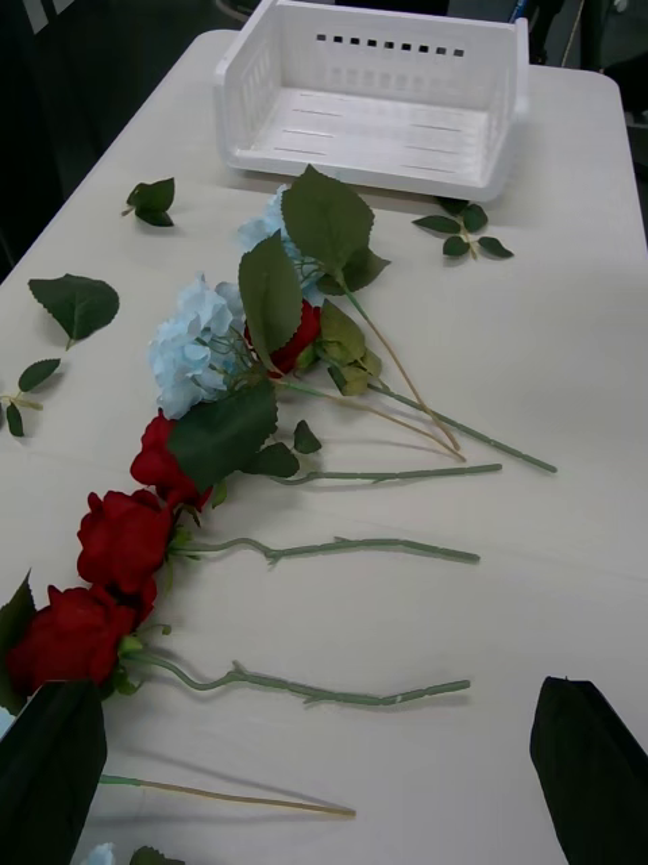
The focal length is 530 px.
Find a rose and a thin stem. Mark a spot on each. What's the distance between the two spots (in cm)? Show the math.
Rose: pixel (74, 631), depth: about 33.7 cm
Thin stem: pixel (343, 812), depth: about 33.6 cm
Gap across the image: about 20.8 cm
Depth gap = 33.7 - 33.6 = 0.1 cm
Straight-line distance = sqrt(gap across the image^2 + depth gap^2) = sqrt(20.8^2 + 0.1^2) = 20.8 cm
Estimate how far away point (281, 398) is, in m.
0.510
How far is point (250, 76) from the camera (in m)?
0.701
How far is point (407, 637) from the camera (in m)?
0.394
